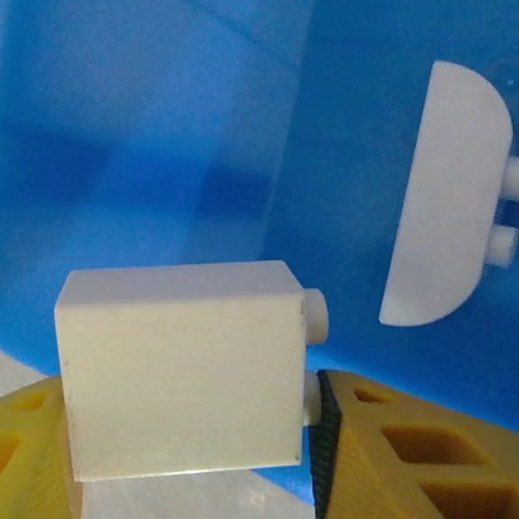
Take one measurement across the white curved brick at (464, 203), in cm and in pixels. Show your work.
Physical size ≈ 5.5 cm
Endpoints: (439, 319), (490, 83)
Apparent size = √((490 − 439)² + (319 − 83)²) = 241 px
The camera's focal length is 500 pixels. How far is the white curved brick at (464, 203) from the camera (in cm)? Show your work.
Depth = focal length × physical size / apparent size = 500 × 5.5 / 241 = 11.4 cm
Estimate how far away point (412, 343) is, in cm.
14.7
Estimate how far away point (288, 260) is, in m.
0.170
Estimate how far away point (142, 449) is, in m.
0.082
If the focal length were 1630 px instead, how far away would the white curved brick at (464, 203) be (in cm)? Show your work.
Depth = focal length × physical size / apparent size = 1630 × 5.5 / 241 = 37.2 cm
